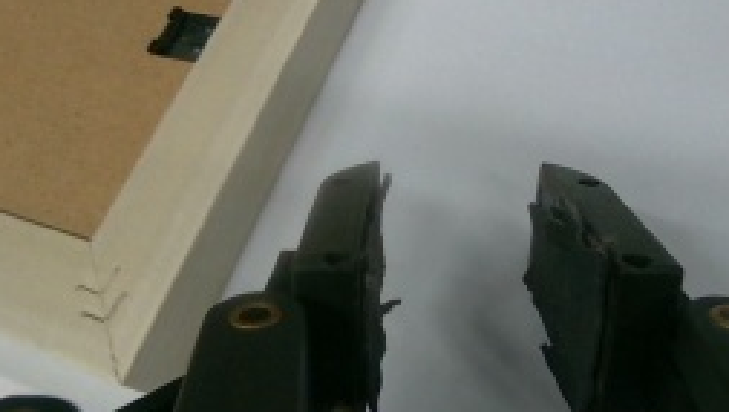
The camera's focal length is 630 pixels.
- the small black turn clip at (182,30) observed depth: 6.3 in.
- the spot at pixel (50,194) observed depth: 5.7 in.
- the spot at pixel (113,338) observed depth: 4.7 in.
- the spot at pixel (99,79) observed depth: 6.3 in.
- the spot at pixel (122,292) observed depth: 4.9 in.
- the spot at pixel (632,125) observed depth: 5.3 in.
